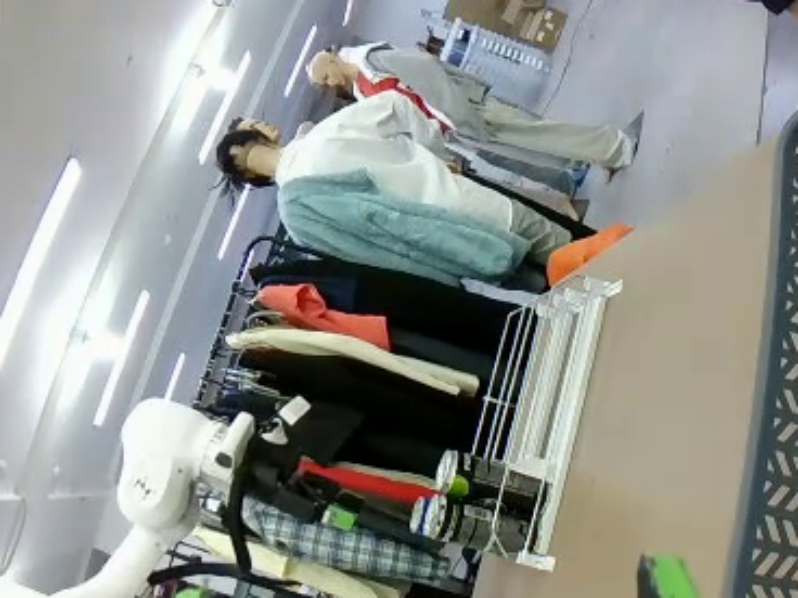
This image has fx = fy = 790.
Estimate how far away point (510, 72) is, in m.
5.255
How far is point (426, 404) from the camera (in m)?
2.014
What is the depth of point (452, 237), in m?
2.227
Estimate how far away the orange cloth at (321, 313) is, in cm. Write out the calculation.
Real size ≈ 35.1 cm
Edges: (265, 288), (389, 344)
Size in pixels = √((389 − 265)² + (344 − 288)²) = 136 px
Depth = focal length × real size / size in pixels = 790 × 35.1 / 136 = 203.9 cm
